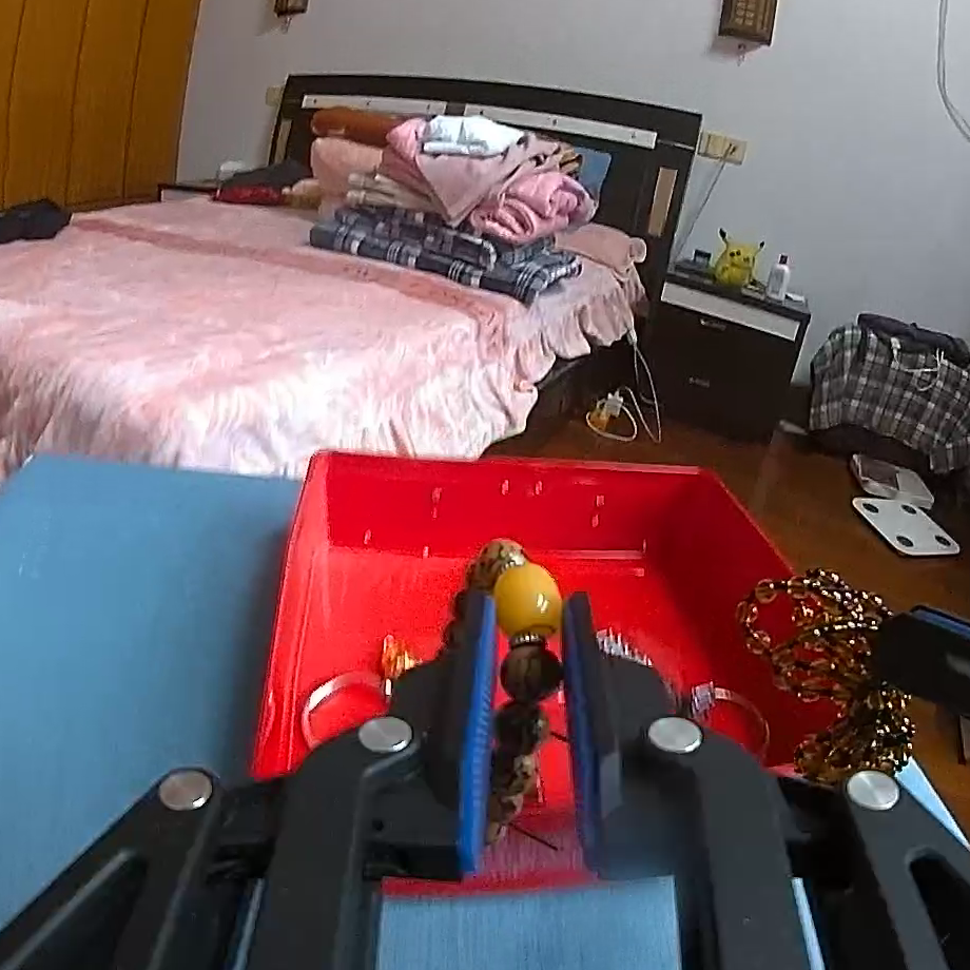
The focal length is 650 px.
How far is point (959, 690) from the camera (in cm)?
10.8
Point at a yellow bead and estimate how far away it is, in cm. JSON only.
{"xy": [526, 595], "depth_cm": 11.9}
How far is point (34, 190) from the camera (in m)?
2.209
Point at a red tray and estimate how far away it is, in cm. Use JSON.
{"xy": [661, 547], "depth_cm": 41.4}
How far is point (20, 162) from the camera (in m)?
2.074
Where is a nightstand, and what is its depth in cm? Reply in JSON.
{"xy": [720, 347], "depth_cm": 193.8}
